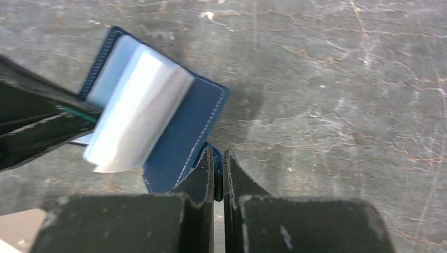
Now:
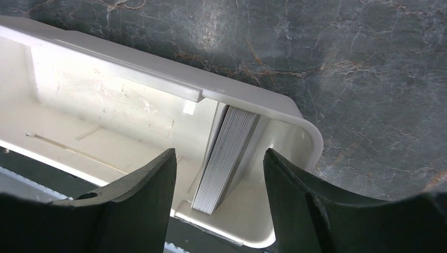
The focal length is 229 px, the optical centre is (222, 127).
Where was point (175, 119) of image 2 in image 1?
out of view
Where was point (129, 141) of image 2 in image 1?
out of view
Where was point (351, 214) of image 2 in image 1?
on the gripper
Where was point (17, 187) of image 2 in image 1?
out of view
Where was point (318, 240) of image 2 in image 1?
on the gripper
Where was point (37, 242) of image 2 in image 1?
on the gripper
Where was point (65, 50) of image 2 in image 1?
out of view
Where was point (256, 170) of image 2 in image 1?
out of view
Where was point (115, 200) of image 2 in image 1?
on the gripper
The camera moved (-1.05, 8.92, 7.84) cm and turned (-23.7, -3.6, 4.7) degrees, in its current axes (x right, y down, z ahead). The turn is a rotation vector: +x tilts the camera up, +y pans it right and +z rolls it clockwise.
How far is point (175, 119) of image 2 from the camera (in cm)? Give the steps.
Match in image 1: out of view, so can't triangulate
Depth by eye ≈ 19.8 cm
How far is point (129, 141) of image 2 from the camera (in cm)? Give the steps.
Match in image 1: out of view, so can't triangulate
Depth by eye ≈ 21.3 cm
